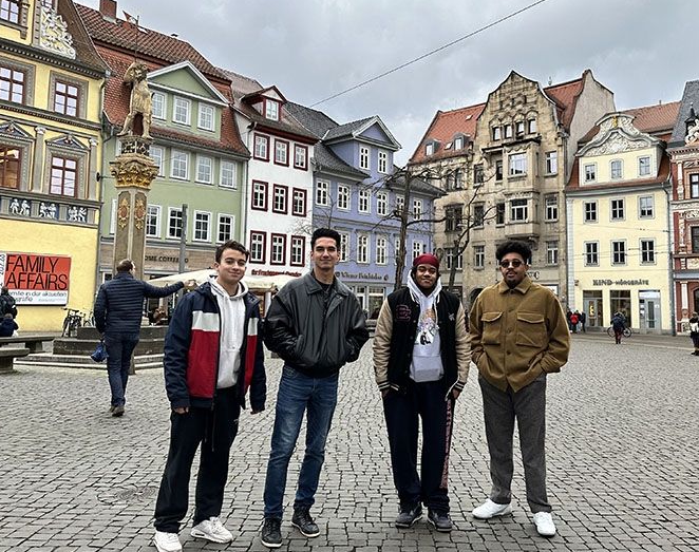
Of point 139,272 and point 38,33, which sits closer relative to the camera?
point 139,272

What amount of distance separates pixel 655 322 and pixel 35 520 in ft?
142

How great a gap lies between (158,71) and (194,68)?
2.21m

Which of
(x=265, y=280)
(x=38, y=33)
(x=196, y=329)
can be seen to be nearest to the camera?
(x=196, y=329)

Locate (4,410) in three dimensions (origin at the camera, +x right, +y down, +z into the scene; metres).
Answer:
(-4.51, 1.75, 8.66)

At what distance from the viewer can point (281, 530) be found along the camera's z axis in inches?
171

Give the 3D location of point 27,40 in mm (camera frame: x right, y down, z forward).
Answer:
(-13253, -9716, 27039)

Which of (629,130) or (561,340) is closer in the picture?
(561,340)

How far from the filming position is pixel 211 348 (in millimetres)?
4163

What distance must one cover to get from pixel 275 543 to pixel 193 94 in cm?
3268

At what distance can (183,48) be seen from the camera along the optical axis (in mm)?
38117

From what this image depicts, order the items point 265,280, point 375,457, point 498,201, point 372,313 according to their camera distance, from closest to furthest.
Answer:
point 375,457, point 265,280, point 372,313, point 498,201

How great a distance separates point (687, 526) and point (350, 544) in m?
2.39

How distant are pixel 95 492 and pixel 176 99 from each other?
30.8 meters

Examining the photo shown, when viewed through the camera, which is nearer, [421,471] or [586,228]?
[421,471]

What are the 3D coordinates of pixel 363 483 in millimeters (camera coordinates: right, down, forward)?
(122, 1760, 5545)

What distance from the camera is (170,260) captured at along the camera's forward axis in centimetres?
3209

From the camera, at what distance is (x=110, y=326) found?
8.41 m

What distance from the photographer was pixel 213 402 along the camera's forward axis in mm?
4192

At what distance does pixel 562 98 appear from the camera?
49500 mm

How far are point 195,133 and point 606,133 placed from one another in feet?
91.6

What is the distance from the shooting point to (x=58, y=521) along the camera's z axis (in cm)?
445

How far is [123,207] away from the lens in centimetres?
1557
